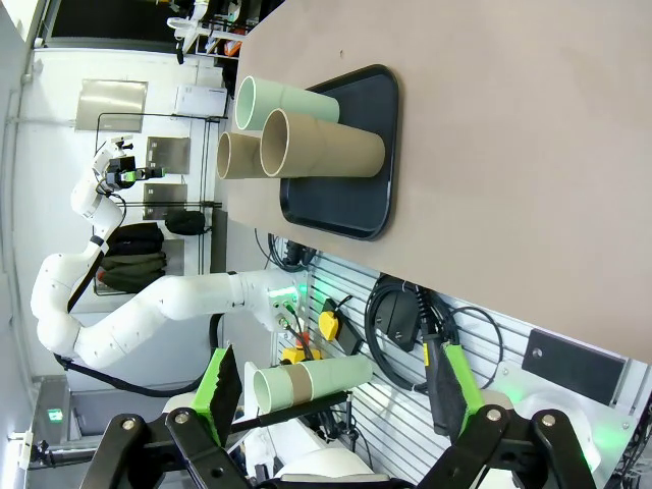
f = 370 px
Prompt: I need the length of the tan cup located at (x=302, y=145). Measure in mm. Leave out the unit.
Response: 170

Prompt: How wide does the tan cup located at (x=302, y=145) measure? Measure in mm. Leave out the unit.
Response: 72

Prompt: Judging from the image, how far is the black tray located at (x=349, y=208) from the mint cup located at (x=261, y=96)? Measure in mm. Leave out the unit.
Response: 222

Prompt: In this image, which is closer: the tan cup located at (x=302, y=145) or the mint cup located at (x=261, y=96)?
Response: tan cup

